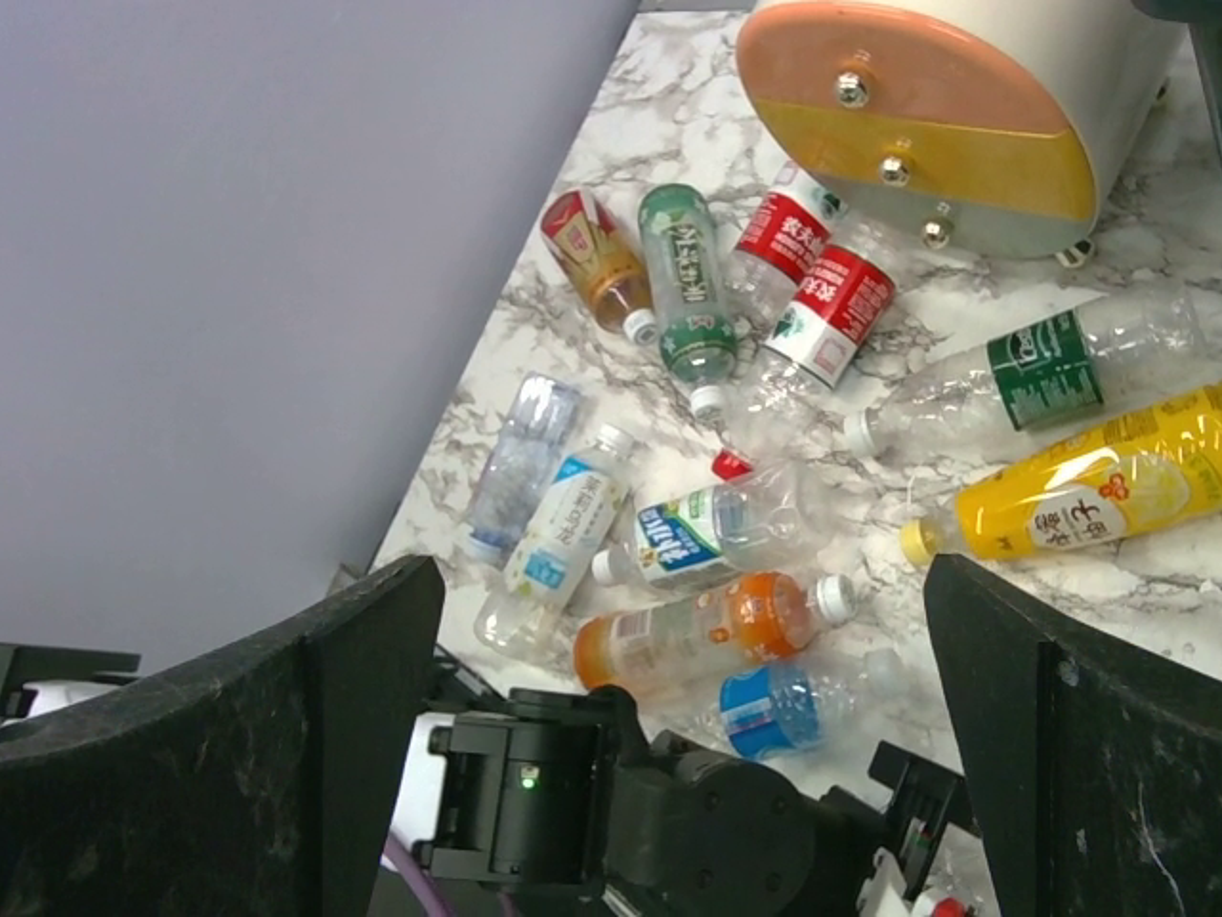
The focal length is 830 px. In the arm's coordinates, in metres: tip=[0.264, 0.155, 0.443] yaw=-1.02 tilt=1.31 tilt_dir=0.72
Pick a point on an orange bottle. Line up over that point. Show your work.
Orange bottle: at (724, 625)
Spot straight below the gripper: (1088, 723)
Error right in the picture ≈ -0.213 m
Error up in the picture ≈ 0.073 m
Picture right, in the arm's axes = (cos(yaw), sin(yaw)) = (cos(-1.02), sin(-1.02)) = (0.523, -0.852)
Picture up, in the arm's axes = (-sin(yaw), cos(yaw)) = (0.852, 0.523)
Move = error right × picture right + error up × picture up = -0.213 × (0.523, -0.852) + 0.073 × (0.852, 0.523) = (-0.049, 0.220) m
Target = tip + move = (0.264, 0.155) + (-0.049, 0.220) = (0.215, 0.375) m
Length of the move = √((-0.049)² + 0.220²) = 0.225 m
Lined up before the move (within 0.02 m)? 0.225 ≥ 0.02, so no
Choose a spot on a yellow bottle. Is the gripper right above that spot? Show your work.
Yellow bottle: at (1102, 488)
Spot straight below the gripper: (1088, 723)
Error right in the picture ≈ 0.038 m
Error up in the picture ≈ 0.121 m
Picture right, in the arm's axes = (cos(yaw), sin(yaw)) = (cos(-1.02), sin(-1.02)) = (0.523, -0.852)
Picture up, in the arm's axes = (-sin(yaw), cos(yaw)) = (0.852, 0.523)
Move = error right × picture right + error up × picture up = 0.038 × (0.523, -0.852) + 0.121 × (0.852, 0.523) = (0.123, 0.031) m
Target = tip + move = (0.264, 0.155) + (0.123, 0.031) = (0.387, 0.186) m
Length of the move = √(0.123² + 0.031²) = 0.127 m
Lined up (within 0.02 m)? 0.127 ≥ 0.02, so no
